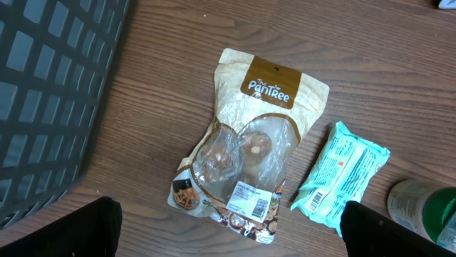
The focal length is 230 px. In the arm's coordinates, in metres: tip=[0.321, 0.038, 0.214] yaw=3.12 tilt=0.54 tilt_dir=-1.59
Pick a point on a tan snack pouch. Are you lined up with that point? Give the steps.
Tan snack pouch: pixel (226, 186)
Where the gripper would land: (228, 169)
Gap right in the picture ≈ -0.002 m
Gap up in the picture ≈ -0.020 m
Picture right, in the arm's axes = (cos(yaw), sin(yaw)) = (cos(3.12), sin(3.12)) = (-1.000, 0.022)
Picture up, in the arm's axes = (-sin(yaw), cos(yaw)) = (-0.022, -1.000)
Move = gap right × picture right + gap up × picture up = -0.002 × (-1.000, 0.022) + (-0.020) × (-0.022, -1.000) = (0.002, 0.020) m
Goal = tip + move = (0.321, 0.038) + (0.002, 0.020) = (0.323, 0.058) m
Distance to move = √(0.002² + 0.020²) = 0.02010 m
Lined up (within 0.02 m)? 0.02010 ≥ 0.02, so no
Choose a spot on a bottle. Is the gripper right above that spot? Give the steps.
Bottle: pixel (422, 200)
Where the gripper would land: (228, 169)
Gap right in the picture ≈ 0.218 m
Gap up in the picture ≈ -0.030 m
Picture right, in the arm's axes = (cos(yaw), sin(yaw)) = (cos(3.12), sin(3.12)) = (-1.000, 0.022)
Picture up, in the arm's axes = (-sin(yaw), cos(yaw)) = (-0.022, -1.000)
Move = gap right × picture right + gap up × picture up = 0.218 × (-1.000, 0.022) + (-0.030) × (-0.022, -1.000) = (-0.217, 0.035) m
Goal = tip + move = (0.321, 0.038) + (-0.217, 0.035) = (0.104, 0.073) m
Distance to move = √((-0.217)² + 0.035²) = 0.220 m
Lined up (within 0.02 m)? 0.220 ≥ 0.02, so no
